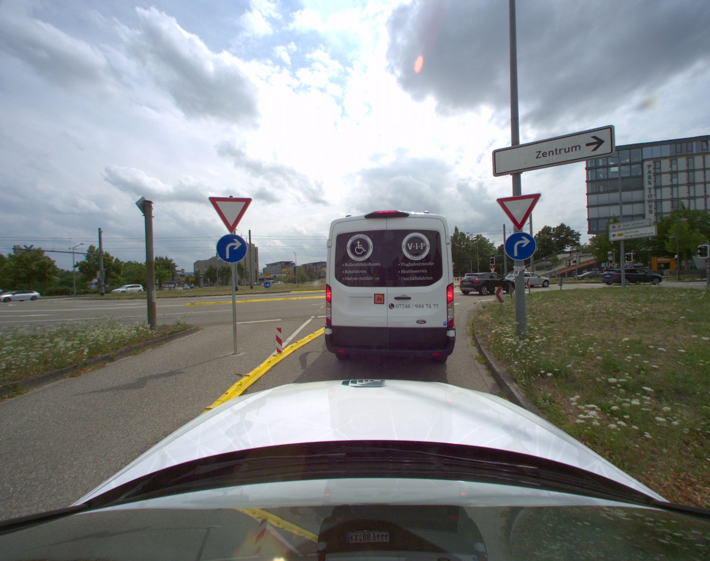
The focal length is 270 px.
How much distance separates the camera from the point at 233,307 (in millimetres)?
14115

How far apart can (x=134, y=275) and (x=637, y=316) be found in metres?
101

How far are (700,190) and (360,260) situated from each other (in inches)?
3608

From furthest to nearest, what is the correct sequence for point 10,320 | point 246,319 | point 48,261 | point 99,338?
point 48,261 > point 10,320 > point 246,319 > point 99,338

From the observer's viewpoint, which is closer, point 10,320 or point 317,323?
point 317,323

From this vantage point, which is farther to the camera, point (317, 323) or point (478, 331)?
point (317, 323)

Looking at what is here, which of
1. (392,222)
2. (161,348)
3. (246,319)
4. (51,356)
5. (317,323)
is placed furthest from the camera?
(246,319)

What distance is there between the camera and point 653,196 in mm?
58318

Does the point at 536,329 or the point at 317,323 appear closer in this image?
the point at 536,329

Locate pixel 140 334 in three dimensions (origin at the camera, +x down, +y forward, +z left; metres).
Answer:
(1.32, 6.43, 5.31)

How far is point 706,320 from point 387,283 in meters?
8.83

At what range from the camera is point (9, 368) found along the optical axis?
4.17 m

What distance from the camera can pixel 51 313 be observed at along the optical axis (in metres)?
14.6

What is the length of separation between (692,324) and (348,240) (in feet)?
26.9

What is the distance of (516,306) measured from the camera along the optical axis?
403 inches

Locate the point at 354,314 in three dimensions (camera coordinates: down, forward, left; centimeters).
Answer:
(53, 400, 9)

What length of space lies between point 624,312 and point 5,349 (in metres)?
15.4

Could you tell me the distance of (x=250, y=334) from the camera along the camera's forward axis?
729 cm

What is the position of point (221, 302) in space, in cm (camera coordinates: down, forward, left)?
(144, 1679, 878)

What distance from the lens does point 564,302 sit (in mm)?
11157

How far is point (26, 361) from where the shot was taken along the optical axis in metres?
4.28

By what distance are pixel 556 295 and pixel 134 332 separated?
58.0 feet

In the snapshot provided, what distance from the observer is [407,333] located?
386cm
